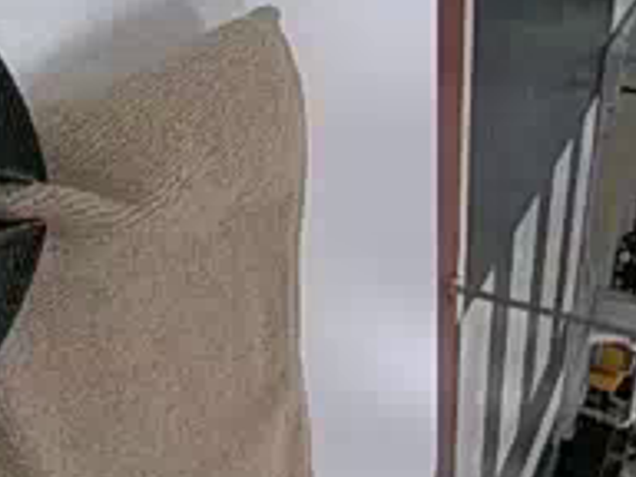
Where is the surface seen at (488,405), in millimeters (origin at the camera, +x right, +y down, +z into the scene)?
(1156, 1138, 5021)

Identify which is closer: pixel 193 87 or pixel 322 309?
pixel 193 87

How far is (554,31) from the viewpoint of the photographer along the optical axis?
4.533m

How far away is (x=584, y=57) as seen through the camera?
212.78 inches

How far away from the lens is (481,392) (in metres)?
4.774

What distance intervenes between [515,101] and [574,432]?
5.983 metres

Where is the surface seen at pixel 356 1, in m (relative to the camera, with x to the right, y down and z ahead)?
(0.020, -0.129, 0.384)

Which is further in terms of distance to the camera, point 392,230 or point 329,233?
point 392,230

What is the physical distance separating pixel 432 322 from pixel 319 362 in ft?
0.639

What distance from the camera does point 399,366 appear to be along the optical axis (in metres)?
0.566

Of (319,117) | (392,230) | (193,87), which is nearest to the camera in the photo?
(193,87)

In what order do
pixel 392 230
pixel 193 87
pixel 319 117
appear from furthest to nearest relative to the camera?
1. pixel 392 230
2. pixel 319 117
3. pixel 193 87

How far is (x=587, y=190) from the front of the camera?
21.385 ft

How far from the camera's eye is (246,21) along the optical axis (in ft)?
0.971

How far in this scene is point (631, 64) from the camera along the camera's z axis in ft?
21.588

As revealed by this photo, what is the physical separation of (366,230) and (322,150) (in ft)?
0.283

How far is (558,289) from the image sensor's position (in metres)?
6.172

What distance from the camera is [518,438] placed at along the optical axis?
6.195 meters

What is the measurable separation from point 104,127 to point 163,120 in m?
0.022

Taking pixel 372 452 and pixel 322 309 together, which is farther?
pixel 372 452

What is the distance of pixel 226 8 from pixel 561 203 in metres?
5.644

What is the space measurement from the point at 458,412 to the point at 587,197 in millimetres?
3048

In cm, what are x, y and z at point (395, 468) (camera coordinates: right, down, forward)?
(6.3, 19.0, 60.8)
